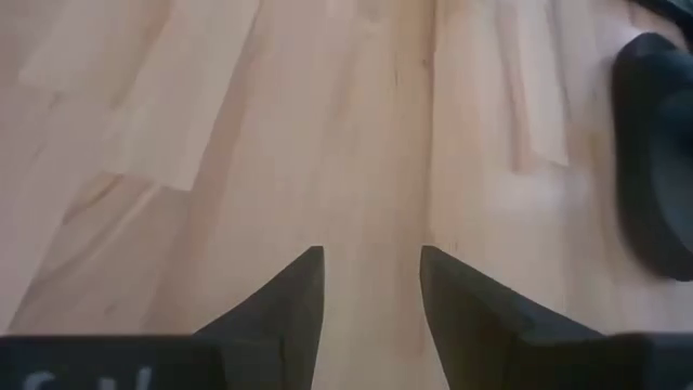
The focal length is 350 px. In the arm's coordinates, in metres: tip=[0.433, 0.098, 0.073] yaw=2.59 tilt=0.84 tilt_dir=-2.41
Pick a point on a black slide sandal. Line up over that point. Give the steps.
Black slide sandal: at (653, 66)
Where the gripper would land: (315, 296)
Offset right in the picture ≈ 0.311 m
Offset up in the picture ≈ 0.222 m
Picture right, in the arm's axes = (cos(yaw), sin(yaw)) = (cos(2.59), sin(2.59)) = (-0.852, 0.524)
Picture up, in the arm's axes = (-sin(yaw), cos(yaw)) = (-0.524, -0.852)
Move = offset right × picture right + offset up × picture up = 0.311 × (-0.852, 0.524) + 0.222 × (-0.524, -0.852) = (-0.381, -0.026) m
Target = tip + move = (0.433, 0.098) + (-0.381, -0.026) = (0.052, 0.072) m
Distance to move = √((-0.381)² + (-0.026)²) = 0.382 m
Already lined up (within 0.02 m)? 0.382 ≥ 0.02, so no
